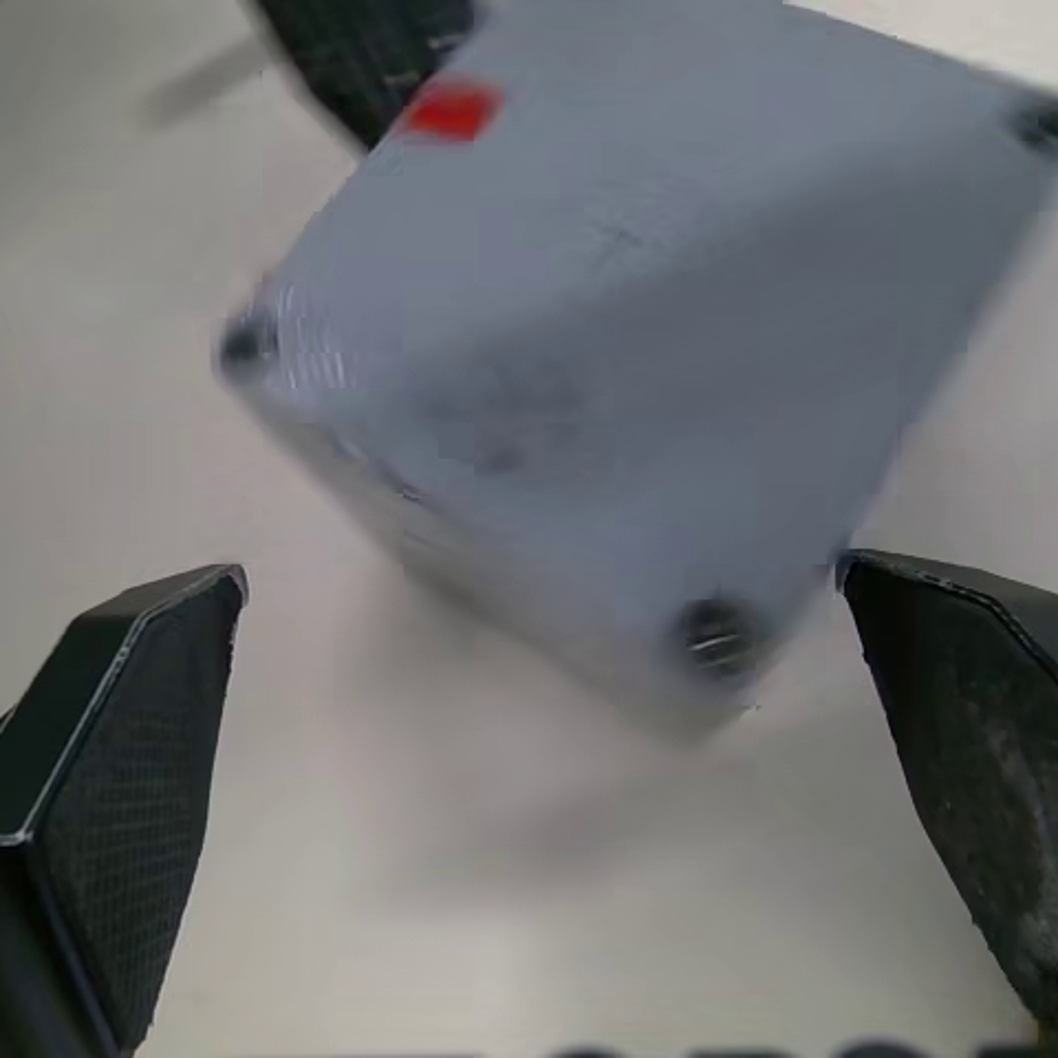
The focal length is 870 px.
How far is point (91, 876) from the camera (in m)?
0.06
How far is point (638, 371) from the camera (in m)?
0.10
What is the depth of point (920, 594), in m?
0.08
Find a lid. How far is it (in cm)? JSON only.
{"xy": [651, 353], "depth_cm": 10.1}
